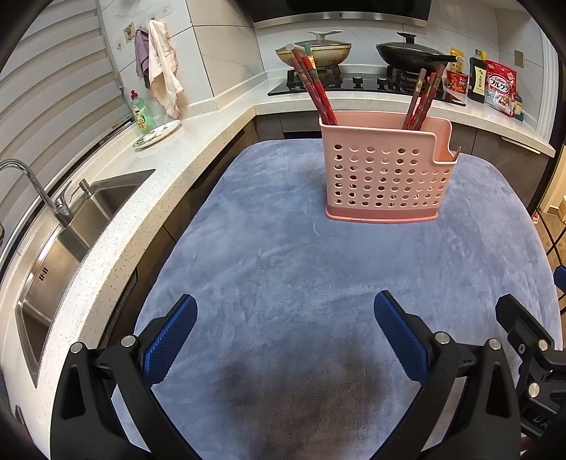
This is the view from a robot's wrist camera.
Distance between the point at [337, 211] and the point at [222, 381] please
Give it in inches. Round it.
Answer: 11 in
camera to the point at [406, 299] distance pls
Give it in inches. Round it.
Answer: 9 in
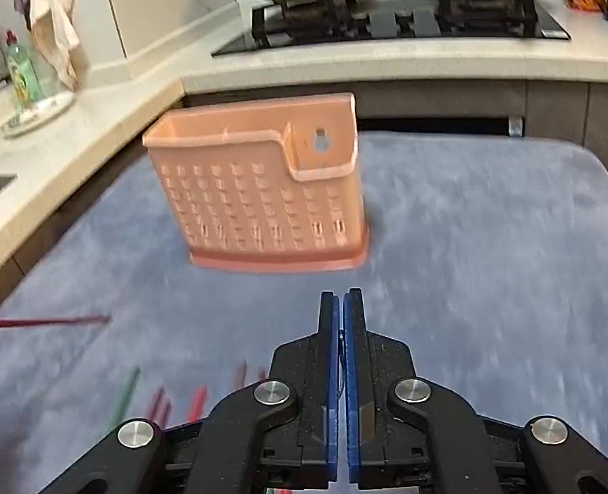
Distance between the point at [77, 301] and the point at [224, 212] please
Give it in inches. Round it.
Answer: 8 in
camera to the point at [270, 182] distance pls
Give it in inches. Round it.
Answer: 14 in
